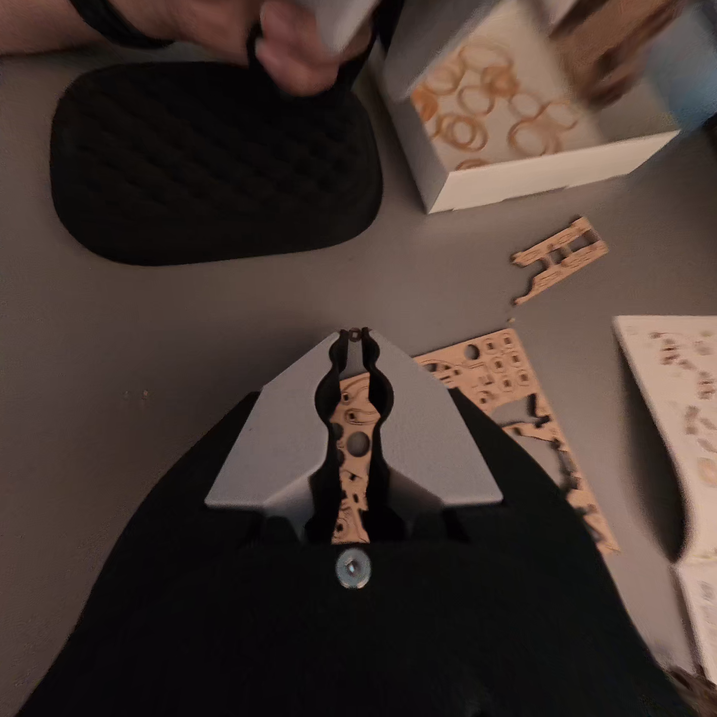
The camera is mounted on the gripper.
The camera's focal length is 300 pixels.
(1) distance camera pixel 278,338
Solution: The depth is 6.7 inches.
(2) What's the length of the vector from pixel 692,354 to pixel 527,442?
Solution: I get 5.2 inches.
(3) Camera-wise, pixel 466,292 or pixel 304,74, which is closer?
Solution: Pixel 304,74 is nearer.
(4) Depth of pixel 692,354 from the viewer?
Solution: Its depth is about 7.7 inches.
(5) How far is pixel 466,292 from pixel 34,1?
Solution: Around 11.3 inches, point to point.
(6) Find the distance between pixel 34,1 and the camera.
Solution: Its depth is about 6.3 inches.
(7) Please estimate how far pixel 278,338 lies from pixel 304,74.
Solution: Looks like 4.8 inches.
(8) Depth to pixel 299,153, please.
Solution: I'd estimate 7.0 inches.
